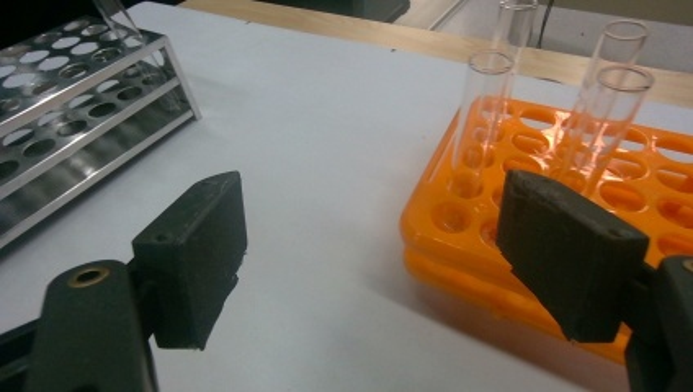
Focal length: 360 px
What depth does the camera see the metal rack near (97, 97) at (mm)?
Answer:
The estimated depth of the metal rack near (97, 97) from the camera is 262 millimetres.
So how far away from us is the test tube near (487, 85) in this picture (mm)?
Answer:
The camera sees the test tube near (487, 85) at a depth of 125 millimetres.
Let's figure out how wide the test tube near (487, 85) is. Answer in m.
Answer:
The estimated width of the test tube near (487, 85) is 0.015 metres.
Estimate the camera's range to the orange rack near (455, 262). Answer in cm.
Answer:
In this image, the depth of the orange rack near (455, 262) is roughly 15.6 centimetres.
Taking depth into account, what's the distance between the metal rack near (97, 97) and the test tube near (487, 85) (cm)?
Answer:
The distance from the metal rack near (97, 97) to the test tube near (487, 85) is 27.4 centimetres.
